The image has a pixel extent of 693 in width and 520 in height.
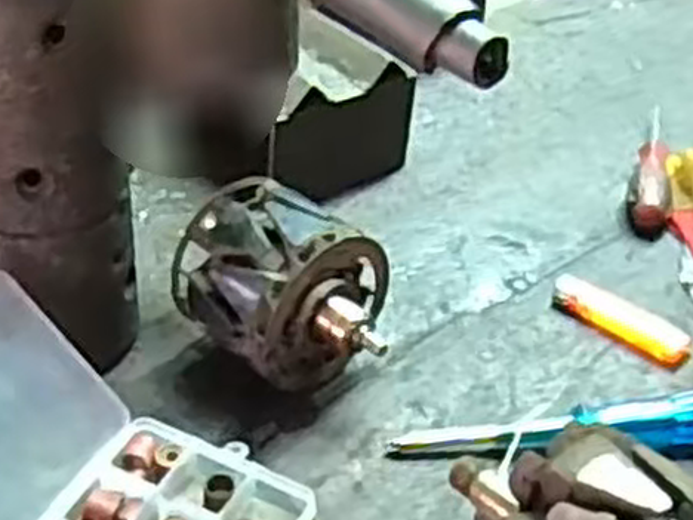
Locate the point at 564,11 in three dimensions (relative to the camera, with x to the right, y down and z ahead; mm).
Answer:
(203, -231, 1030)

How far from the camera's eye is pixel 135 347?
1.968 feet

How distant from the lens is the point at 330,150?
715mm

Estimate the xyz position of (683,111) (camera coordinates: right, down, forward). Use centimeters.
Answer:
(26.0, -11.5, 86.3)

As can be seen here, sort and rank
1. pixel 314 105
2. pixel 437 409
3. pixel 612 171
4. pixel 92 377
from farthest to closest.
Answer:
1. pixel 612 171
2. pixel 314 105
3. pixel 437 409
4. pixel 92 377

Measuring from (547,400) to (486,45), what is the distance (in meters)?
0.26

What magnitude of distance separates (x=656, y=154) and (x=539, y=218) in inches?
4.39

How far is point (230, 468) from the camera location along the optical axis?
20.17 inches

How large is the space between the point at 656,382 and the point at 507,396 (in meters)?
0.08

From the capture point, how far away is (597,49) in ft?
3.16

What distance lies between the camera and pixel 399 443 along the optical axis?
1.842 ft

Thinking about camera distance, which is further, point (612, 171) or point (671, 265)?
point (612, 171)

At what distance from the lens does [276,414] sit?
57.7 centimetres

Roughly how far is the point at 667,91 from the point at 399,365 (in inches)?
16.59

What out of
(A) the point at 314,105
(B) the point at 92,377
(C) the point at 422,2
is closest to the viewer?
(C) the point at 422,2

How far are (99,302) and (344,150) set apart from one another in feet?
0.74

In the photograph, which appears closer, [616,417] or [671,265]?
[616,417]

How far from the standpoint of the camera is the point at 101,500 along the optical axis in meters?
0.49

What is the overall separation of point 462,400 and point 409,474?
0.204 ft

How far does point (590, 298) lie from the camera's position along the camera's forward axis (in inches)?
25.44

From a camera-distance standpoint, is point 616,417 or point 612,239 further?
point 612,239

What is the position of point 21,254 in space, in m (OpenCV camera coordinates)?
(-0.158, -0.003, 0.532)

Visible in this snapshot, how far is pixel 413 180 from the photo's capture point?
767 millimetres
